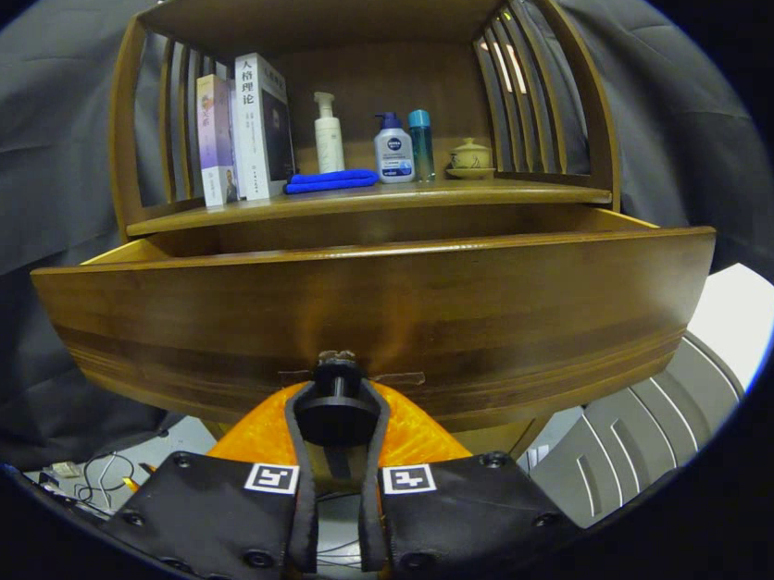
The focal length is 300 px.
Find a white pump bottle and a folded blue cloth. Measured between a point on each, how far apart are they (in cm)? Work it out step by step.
White pump bottle: at (328, 134), depth ≈ 45.0 cm
Folded blue cloth: at (330, 184), depth ≈ 41.9 cm
Gap in the image plane ≈ 11.1 cm
Depth gap = 45.0 − 41.9 = 3.1 cm
Distance = √(gap in the image plane² + depth gap²) = √(11.1² + 3.1²) = 11.5 cm
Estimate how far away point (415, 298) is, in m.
0.124
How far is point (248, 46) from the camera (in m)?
0.418
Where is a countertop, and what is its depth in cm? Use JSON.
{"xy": [486, 191], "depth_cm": 22.7}
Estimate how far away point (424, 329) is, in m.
0.128
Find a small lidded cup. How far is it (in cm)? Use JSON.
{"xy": [469, 157], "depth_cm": 43.9}
